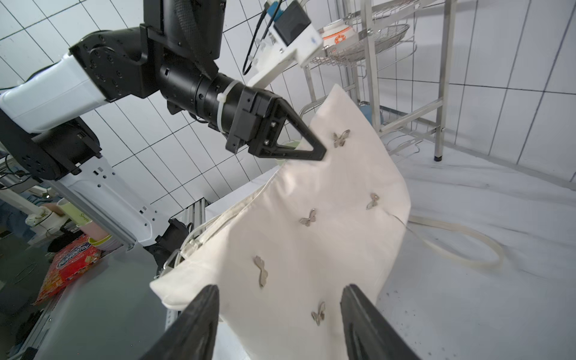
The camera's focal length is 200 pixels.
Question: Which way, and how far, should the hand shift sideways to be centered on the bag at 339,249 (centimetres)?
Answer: right: 7.0

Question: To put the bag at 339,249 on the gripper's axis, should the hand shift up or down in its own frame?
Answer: down

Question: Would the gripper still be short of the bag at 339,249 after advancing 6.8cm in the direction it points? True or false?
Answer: true

